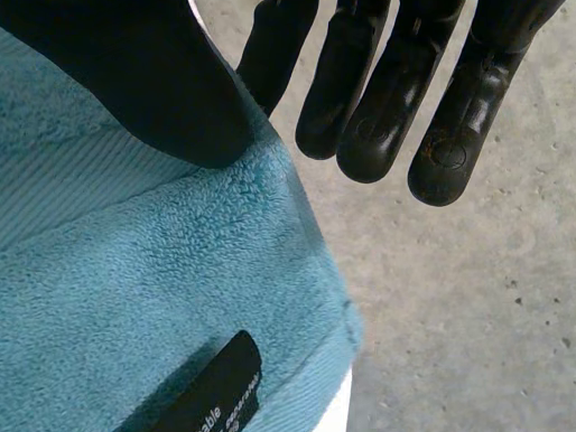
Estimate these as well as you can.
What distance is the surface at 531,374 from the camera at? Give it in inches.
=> Roughly 20.7 in from the viewpoint.
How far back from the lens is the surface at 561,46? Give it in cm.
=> Depth: 42.4 cm.
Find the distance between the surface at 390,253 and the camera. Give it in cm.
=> Approximately 52.1 cm.
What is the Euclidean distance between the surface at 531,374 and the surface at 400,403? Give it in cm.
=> About 16.2 cm apart.
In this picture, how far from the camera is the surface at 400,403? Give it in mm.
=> The surface at 400,403 sits about 574 mm away.
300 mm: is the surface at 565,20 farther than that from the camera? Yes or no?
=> yes
